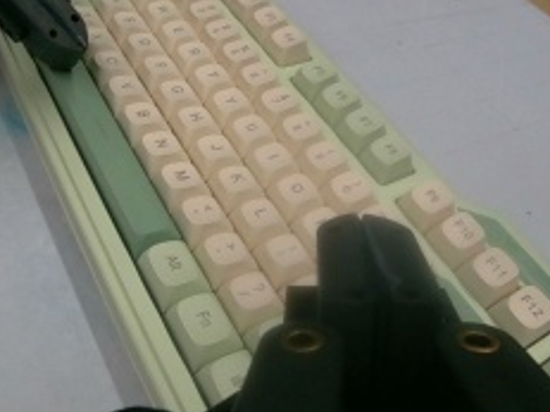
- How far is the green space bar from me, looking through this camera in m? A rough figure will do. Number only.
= 0.18
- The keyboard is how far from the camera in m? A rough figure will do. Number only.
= 0.21
